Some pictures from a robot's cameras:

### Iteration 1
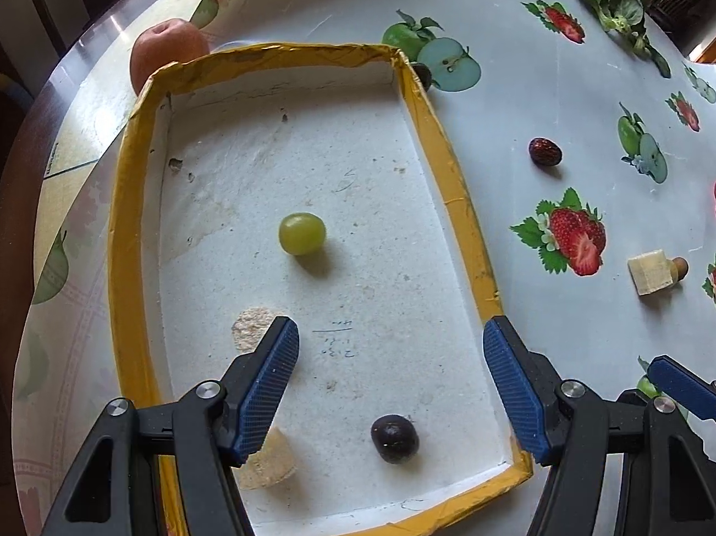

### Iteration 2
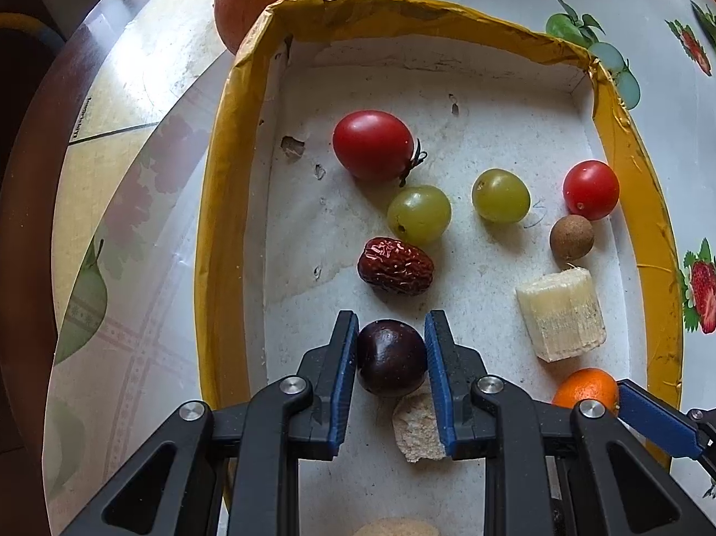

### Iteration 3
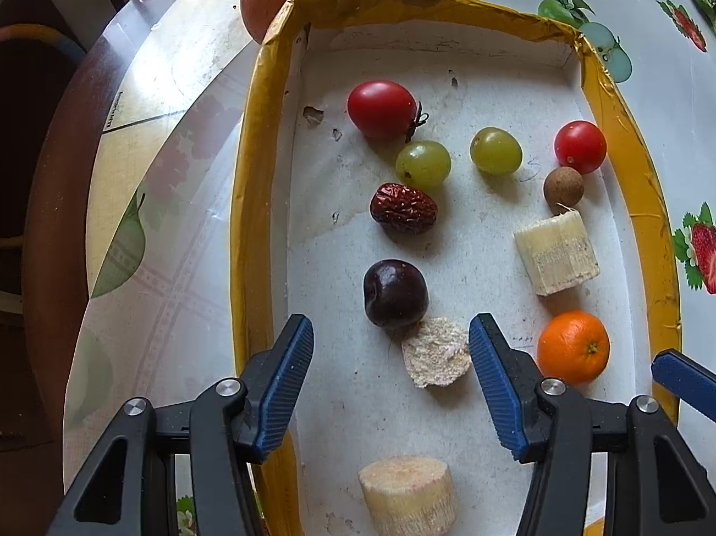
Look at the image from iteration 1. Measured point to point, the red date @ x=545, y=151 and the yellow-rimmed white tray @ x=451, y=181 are 10.5 centimetres apart.
